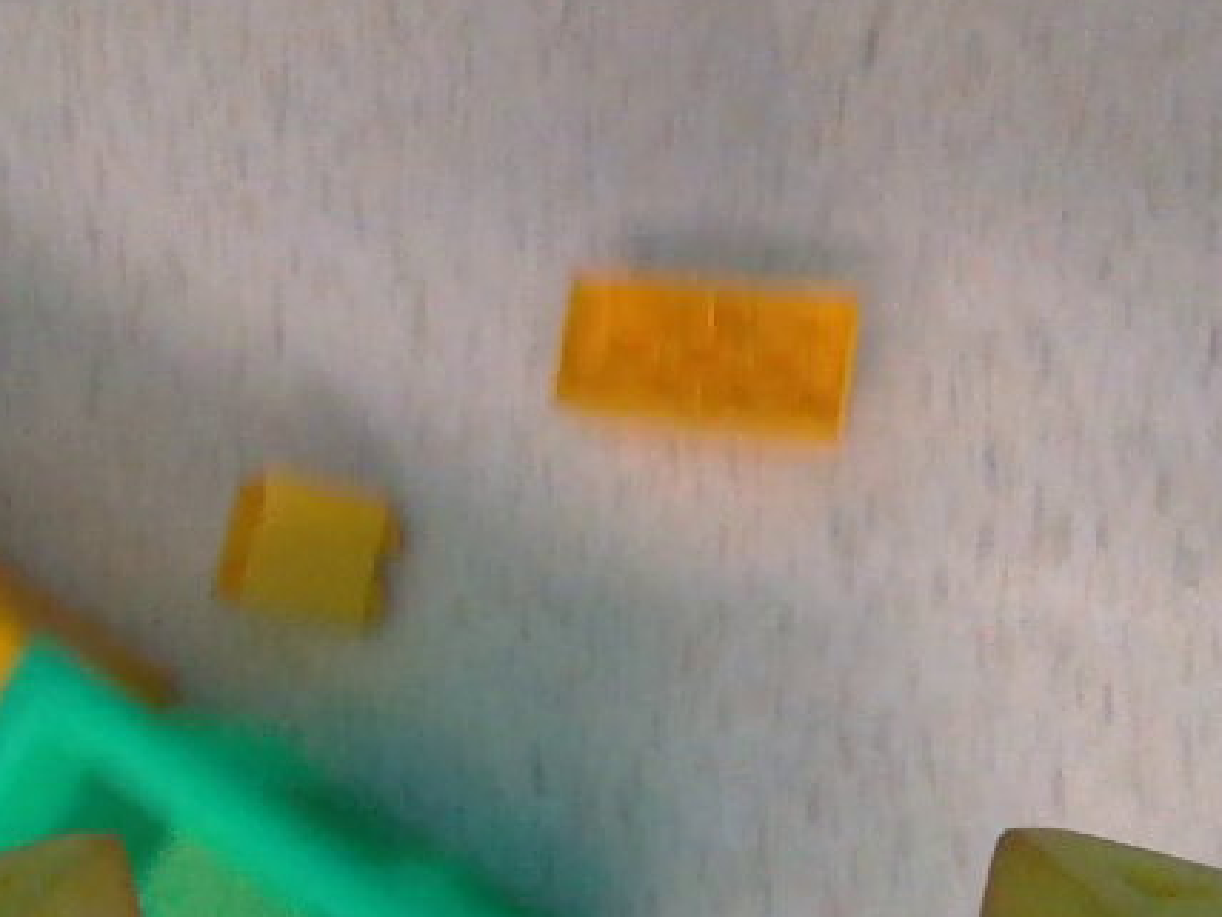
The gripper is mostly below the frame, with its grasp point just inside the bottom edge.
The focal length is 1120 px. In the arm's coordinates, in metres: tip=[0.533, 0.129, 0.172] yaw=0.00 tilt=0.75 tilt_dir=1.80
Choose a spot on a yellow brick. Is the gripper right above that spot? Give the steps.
Yellow brick: pixel (718, 355)
Where the gripper would land: (703, 820)
Error right in the image ≈ 0.009 m
Error up in the image ≈ 0.097 m
Image right, in the arm's axes = (cos(yaw), sin(yaw)) = (cos(0.00), sin(0.00)) = (1.000, 0.000)
Image up, in the arm's axes = (-sin(yaw), cos(yaw)) = (0.000, 1.000)
Move = error right · image right + error up · image up = 0.009 · (1.000, 0.000) + 0.097 · (0.000, 1.000) = (0.009, 0.097) m
Goal = tip + move = (0.533, 0.129) + (0.009, 0.097) = (0.542, 0.226) m
Length of the move = √(0.009² + 0.097²) = 0.097 m
Lined up (within 0.02 m)? 0.097 ≥ 0.02, so no
